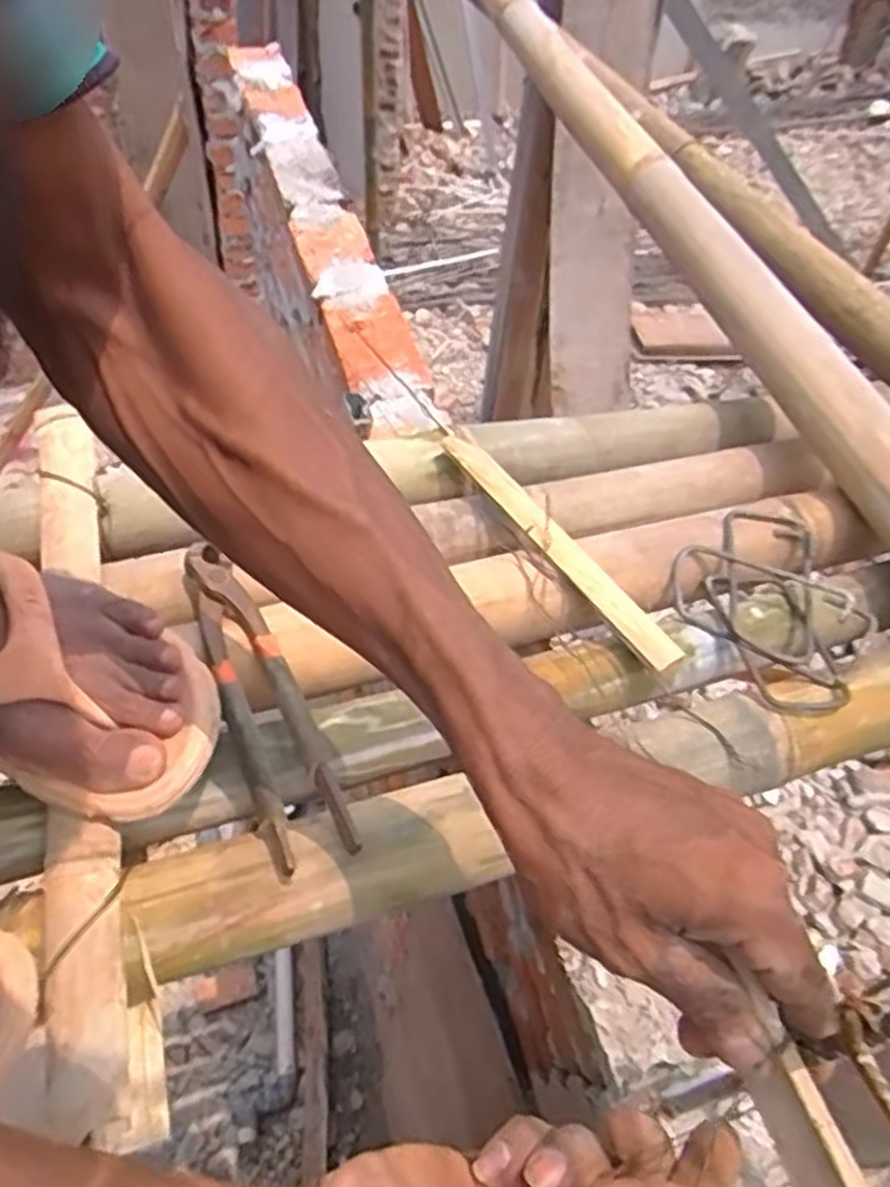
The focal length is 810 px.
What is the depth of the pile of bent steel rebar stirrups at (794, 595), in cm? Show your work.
Opposite edges: (691, 546), (847, 702)
Physical size parallel to the image plane ≈ 15.0 cm
Size in the image = √((847 − 691)² + (702 − 546)²) = 221 px
Distance = focal length × physical size ÷ size in the image = 810 × 15.0 ÷ 221 = 55.0 cm
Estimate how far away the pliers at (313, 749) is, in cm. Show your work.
Opposite edges: (185, 553), (292, 876)
Physical size parallel to the image plane ≈ 20.1 cm
Size in the image = √((292 − 185)² + (876 − 553)²) = 340 px
Distance = focal length × physical size ÷ size in the image = 810 × 20.1 ÷ 340 = 47.9 cm
